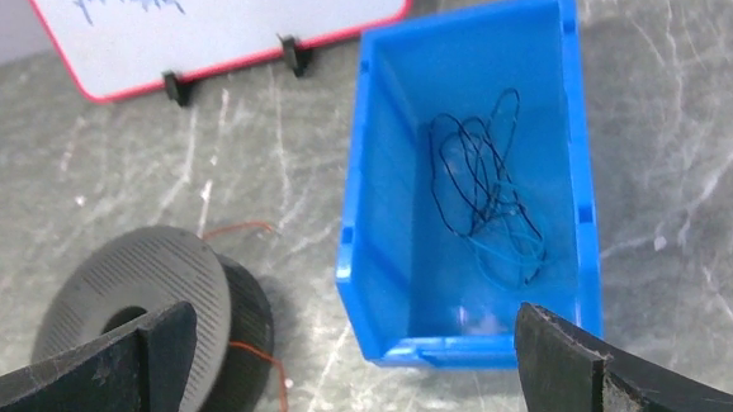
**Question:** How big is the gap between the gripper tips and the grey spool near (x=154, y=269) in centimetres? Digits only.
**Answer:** 35.6

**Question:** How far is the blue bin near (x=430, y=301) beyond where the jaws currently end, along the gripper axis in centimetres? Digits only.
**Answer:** 16.3

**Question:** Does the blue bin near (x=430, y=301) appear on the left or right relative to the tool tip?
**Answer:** right

